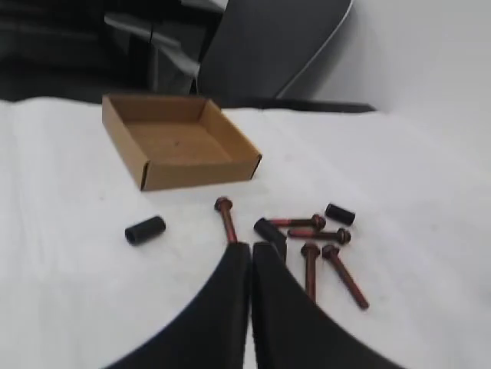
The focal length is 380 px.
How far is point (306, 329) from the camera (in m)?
0.071
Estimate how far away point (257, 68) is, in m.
1.095
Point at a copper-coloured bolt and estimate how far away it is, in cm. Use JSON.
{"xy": [316, 222], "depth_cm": 43.7}
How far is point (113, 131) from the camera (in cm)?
45.5
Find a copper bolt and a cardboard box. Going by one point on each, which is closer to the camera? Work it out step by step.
Copper bolt: pixel (311, 251), depth: about 39.0 cm
Cardboard box: pixel (174, 142), depth: about 51.0 cm
Depths: 39.0 < 51.0
Answer: copper bolt
